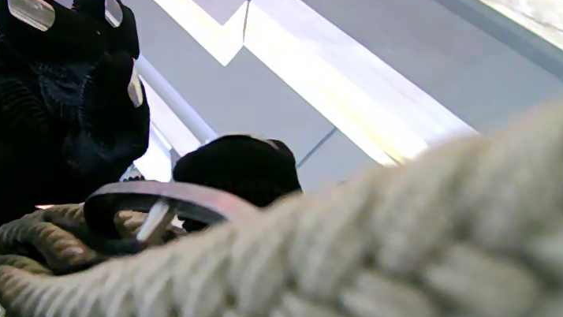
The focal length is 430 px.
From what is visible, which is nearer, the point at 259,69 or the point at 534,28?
the point at 534,28

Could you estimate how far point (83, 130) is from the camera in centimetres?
12.5

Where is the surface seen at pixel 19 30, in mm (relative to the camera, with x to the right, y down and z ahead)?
(-72, -35, 107)

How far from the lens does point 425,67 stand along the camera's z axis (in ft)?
1.323

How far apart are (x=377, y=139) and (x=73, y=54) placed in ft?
1.043

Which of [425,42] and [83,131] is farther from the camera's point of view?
[425,42]

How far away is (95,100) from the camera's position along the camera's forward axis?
120 mm

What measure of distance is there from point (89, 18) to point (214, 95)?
0.331 metres

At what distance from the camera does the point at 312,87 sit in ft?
1.394

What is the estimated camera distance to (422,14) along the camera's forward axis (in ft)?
1.357

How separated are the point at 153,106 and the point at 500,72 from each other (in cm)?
32.8

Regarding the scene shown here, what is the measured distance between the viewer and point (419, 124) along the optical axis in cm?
39.4

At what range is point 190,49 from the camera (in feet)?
1.540

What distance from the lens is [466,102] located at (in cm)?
38.9

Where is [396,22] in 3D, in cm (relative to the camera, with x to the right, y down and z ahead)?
(10.0, -12.3, 41.7)

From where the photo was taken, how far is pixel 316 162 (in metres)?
0.412

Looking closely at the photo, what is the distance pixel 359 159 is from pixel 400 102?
0.060 metres

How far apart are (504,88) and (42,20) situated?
0.365 metres

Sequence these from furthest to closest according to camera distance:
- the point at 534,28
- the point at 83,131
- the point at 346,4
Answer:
the point at 346,4, the point at 534,28, the point at 83,131

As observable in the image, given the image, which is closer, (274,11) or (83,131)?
(83,131)

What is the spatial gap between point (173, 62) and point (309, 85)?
0.519 feet

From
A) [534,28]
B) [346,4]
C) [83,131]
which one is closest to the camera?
[83,131]

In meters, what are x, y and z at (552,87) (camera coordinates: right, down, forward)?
(0.203, -0.055, 0.378)
